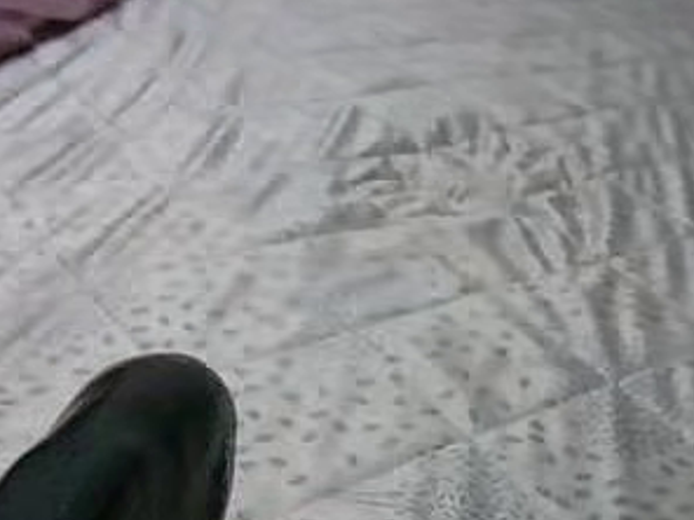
distant one of the spot at pixel (427, 216), the spot at pixel (434, 3): the spot at pixel (434, 3)
measured distance the spot at pixel (688, 373) to the spot at pixel (434, 3): 25.2 in
viewer distance to the spot at pixel (685, 261): 23.9 in
the spot at pixel (688, 373) depth (from camera): 19.6 in
z offset the spot at pixel (622, 127) from the spot at pixel (256, 193): 6.5 in
